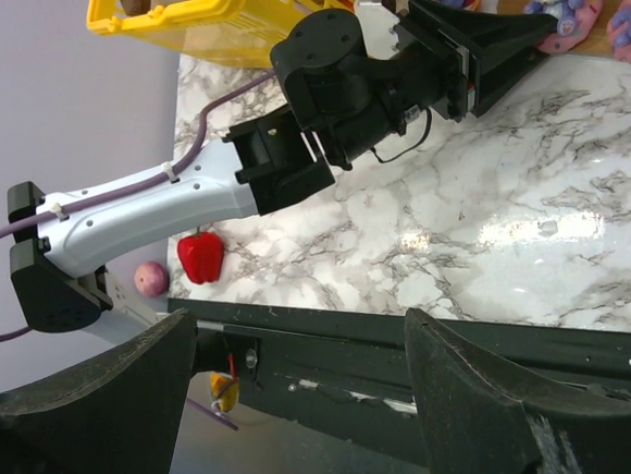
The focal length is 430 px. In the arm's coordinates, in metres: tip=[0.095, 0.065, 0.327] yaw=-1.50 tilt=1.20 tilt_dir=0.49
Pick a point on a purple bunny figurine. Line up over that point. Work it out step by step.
Purple bunny figurine: at (564, 16)
Spot straight below the gripper: (574, 321)
Offset right in the image ~ 0.029 m (measured in the arm's xy plane; from this camera angle, the point appears left of the landing spot)
Offset up in the image ~ 0.250 m
Image right, in the arm's axes = (cos(yaw), sin(yaw)) = (cos(-1.50), sin(-1.50)) = (0.071, -0.997)
Image up, in the arm's axes = (-sin(yaw), cos(yaw)) = (0.997, 0.071)
Move = offset right * image right + offset up * image up = 0.029 * (0.071, -0.997) + 0.250 * (0.997, 0.071) = (0.251, -0.011) m
Target = tip + move = (0.095, 0.065) + (0.251, -0.011) = (0.346, 0.054) m
Length of the move = sqrt(0.251**2 + (-0.011)**2) = 0.251 m
Already lined up (within 0.02 m)? 0.251 >= 0.02, so no
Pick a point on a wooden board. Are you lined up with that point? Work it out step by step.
Wooden board: at (597, 46)
Spot straight below the gripper: (574, 321)
Offset right in the image ~ 0.043 m
Offset up in the image ~ 0.231 m
Image right, in the arm's axes = (cos(yaw), sin(yaw)) = (cos(-1.50), sin(-1.50)) = (0.071, -0.997)
Image up, in the arm's axes = (-sin(yaw), cos(yaw)) = (0.997, 0.071)
Move = offset right * image right + offset up * image up = 0.043 * (0.071, -0.997) + 0.231 * (0.997, 0.071) = (0.233, -0.026) m
Target = tip + move = (0.095, 0.065) + (0.233, -0.026) = (0.328, 0.039) m
Length of the move = sqrt(0.233**2 + (-0.026)**2) = 0.234 m
Lined up (within 0.02 m)? 0.234 >= 0.02, so no
